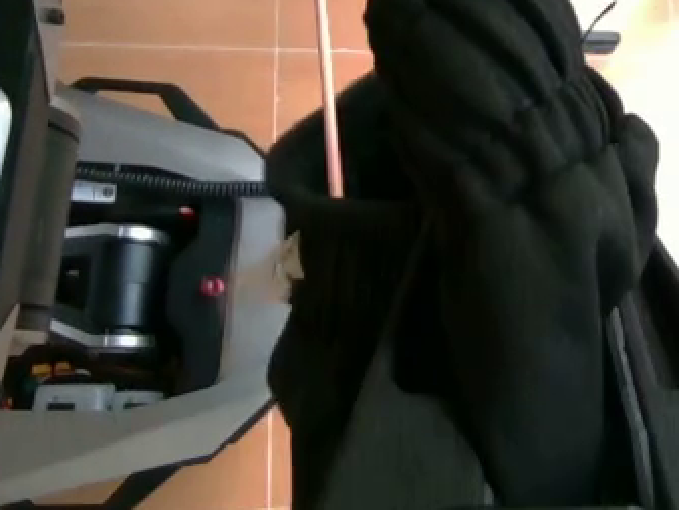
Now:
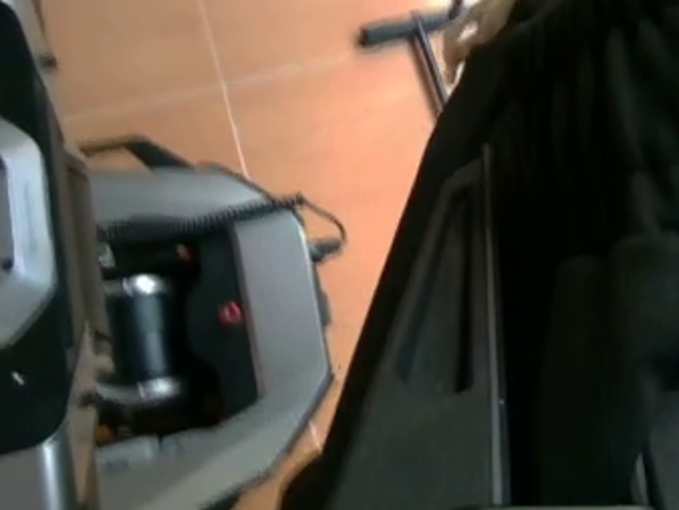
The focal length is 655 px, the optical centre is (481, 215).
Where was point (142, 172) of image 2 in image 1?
[168, 122]
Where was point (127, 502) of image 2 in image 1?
[63, 448]
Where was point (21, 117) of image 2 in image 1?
[2, 72]
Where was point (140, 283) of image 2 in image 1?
[134, 231]
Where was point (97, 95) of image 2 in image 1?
[152, 29]
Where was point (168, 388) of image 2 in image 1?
[136, 342]
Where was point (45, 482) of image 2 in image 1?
out of view
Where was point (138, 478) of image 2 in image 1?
[80, 426]
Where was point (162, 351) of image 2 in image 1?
[139, 304]
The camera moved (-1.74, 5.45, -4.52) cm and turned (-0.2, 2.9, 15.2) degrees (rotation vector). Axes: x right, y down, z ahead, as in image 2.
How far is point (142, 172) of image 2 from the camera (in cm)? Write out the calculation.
In image 1: (168, 122)
Lens distortion: small
Without the rotation = (168, 122) rotated by (0.2, -2.9, -15.2) degrees = (112, 209)
Shift in y = 209 − 172 = 37 px
Pixels from centre = 209 − 215 = -6 px
Depth = (focal length × move down − pixels from centre × move ahead) / shift = (655 × 5.45 − (-6) × (-4.52)) / 37 = (3569.75 − 27.12) / 37 = 3542.63 / 37 = 95.7 cm
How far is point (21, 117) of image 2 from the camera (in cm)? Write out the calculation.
In image 1: (2, 72)
Lens distortion: small
Without the rotation = (2, 72) rotated by (0.2, -2.9, -15.2) degrees = (-73, 204)
Shift in x = -73 − 21 = -94 px
Pixels from centre = -73 − 481 = -554 px
Depth = (focal length × move right − pixels from centre × move ahead) / shift = (655 × (-1.74) − (-554) × (-4.52)) / (-94) = (-1139.7 − 2504.08) / (-94) = -3643.78 / (-94) = 38.8 cm
